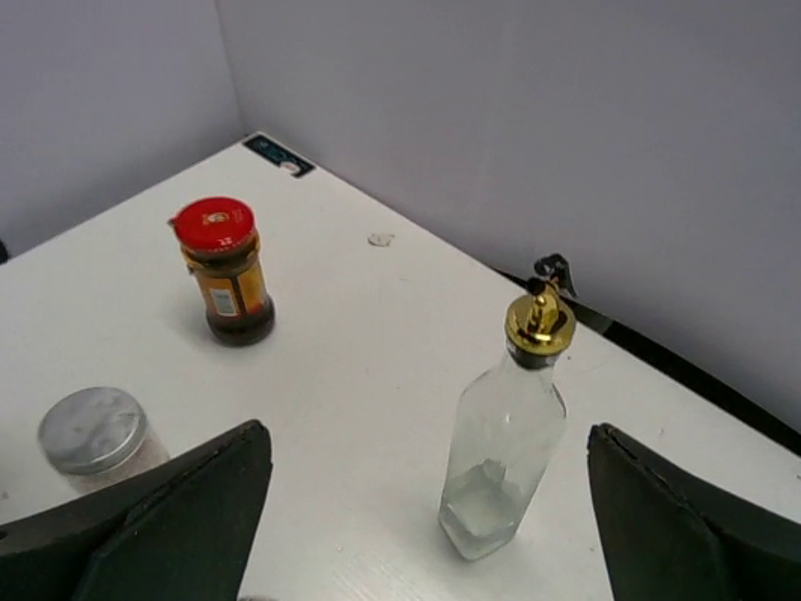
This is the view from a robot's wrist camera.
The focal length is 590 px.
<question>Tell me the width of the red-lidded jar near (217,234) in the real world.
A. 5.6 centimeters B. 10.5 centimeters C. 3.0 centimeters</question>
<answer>A</answer>
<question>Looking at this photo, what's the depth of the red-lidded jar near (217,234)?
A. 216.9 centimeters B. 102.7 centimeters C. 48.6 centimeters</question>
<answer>C</answer>
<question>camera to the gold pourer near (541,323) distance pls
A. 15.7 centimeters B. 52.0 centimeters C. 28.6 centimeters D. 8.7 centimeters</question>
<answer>C</answer>
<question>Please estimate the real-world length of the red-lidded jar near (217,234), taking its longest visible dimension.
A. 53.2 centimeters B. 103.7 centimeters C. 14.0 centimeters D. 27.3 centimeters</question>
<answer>C</answer>
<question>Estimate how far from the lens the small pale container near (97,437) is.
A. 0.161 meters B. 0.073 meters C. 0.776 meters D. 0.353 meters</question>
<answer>D</answer>
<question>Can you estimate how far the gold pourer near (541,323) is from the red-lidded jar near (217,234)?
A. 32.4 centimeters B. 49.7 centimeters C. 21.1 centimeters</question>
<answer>A</answer>
